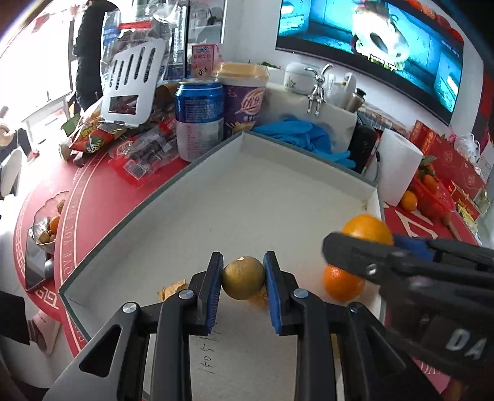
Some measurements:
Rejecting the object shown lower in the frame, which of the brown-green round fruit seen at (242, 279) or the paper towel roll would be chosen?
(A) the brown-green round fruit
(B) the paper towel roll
B
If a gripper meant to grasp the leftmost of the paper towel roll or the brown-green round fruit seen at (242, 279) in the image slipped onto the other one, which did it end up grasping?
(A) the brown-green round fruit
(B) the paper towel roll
B
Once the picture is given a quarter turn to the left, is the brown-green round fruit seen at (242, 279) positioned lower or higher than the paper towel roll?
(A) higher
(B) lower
B
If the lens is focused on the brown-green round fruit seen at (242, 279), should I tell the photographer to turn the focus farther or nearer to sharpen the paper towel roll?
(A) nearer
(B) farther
B
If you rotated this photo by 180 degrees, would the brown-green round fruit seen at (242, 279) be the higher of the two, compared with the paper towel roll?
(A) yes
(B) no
A
